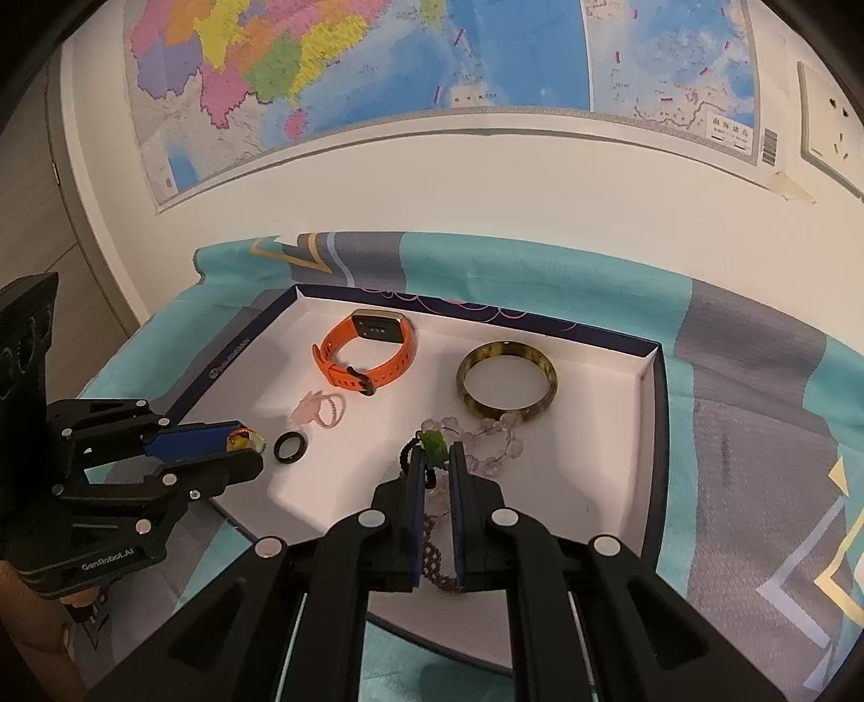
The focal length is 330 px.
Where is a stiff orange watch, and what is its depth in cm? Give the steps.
Location: (379, 325)
Opposite edges: (328, 380), (408, 320)
Apparent size = sqrt((408 - 328)**2 + (380 - 320)**2) = 100 px
Physical size ~ 6.8 cm
Depth = focal length * physical size / apparent size = 330 * 6.8 / 100 = 22.4 cm
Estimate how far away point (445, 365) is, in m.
0.22
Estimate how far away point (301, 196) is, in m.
0.31
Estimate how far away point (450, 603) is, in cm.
12.1
